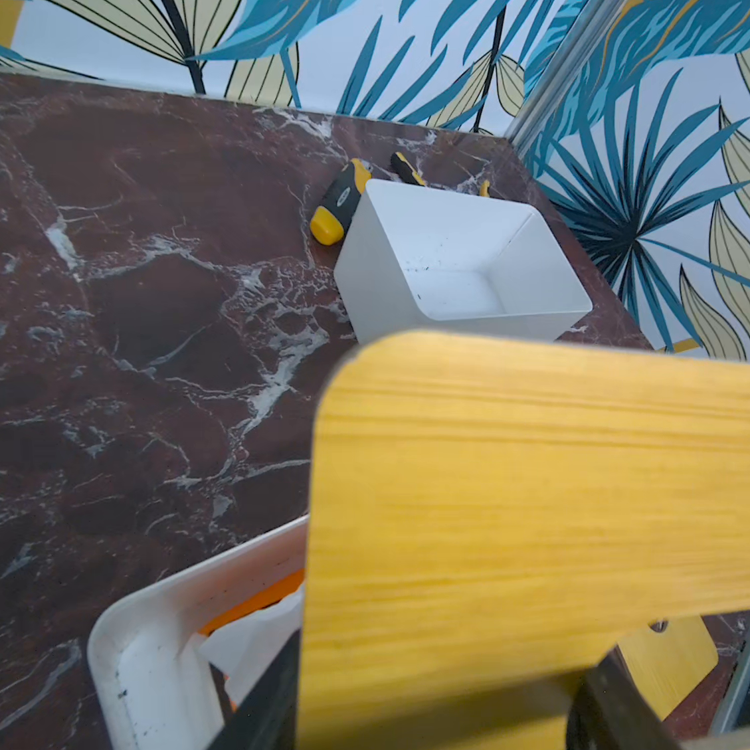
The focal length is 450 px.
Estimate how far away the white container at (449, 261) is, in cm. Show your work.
Physical span ≈ 23.0 cm
Edge pixels: (337, 261), (566, 257)
Apparent span = √((566 - 337)² + (261 - 257)²) = 229 px
Depth = focal length · physical span / apparent span = 450 · 23.0 / 229 = 45.2 cm
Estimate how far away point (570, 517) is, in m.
0.07
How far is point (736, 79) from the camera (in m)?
0.58
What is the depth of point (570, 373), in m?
0.06
